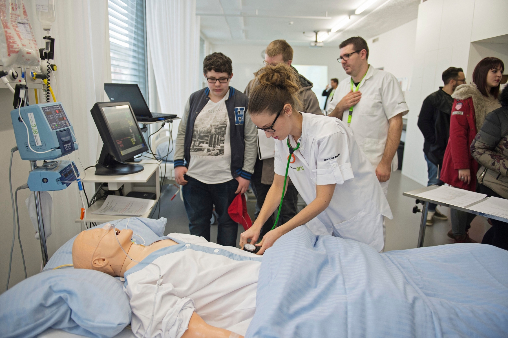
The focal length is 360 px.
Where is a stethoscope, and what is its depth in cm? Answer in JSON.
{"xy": [291, 151], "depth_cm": 145.9}
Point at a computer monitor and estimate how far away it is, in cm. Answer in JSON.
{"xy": [117, 138], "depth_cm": 180.4}
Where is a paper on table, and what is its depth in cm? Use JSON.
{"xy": [452, 196], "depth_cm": 186.0}
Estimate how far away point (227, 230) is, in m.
2.050
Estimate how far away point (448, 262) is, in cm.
126.0
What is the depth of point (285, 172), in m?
1.530
